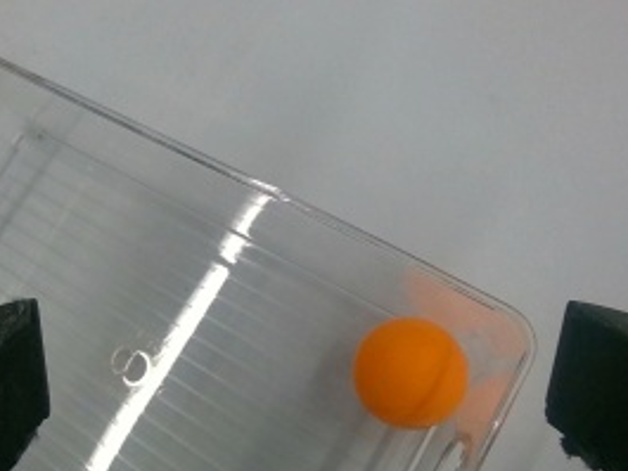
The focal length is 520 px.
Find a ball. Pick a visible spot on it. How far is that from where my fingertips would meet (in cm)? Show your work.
Where the fingertips would meet: pixel (295, 318), depth: about 11.4 cm
Ball: pixel (411, 370), depth: about 17.6 cm
Forward = object depth - fingertip depth = 17.6 - 11.4 = 6.2 cm
Right of the fingertips: about 4.5 cm
Down from the fingertips: about 2.2 cm
Straight-line distance = sqrt(forward^2 + right^2 + down^2) = sqrt(6.2^2 + 4.5^2 + 2.2^2) = 8.0 cm
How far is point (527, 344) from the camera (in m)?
0.210
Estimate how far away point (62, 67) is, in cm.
29.3
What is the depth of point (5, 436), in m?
0.075
